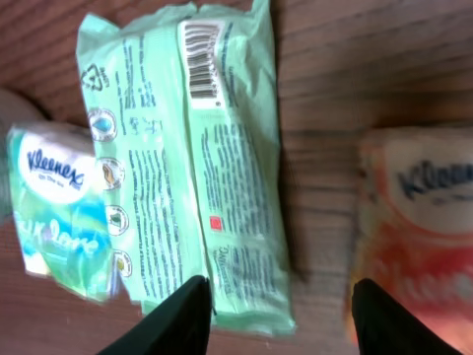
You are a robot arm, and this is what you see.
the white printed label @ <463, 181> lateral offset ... 5 centimeters right.
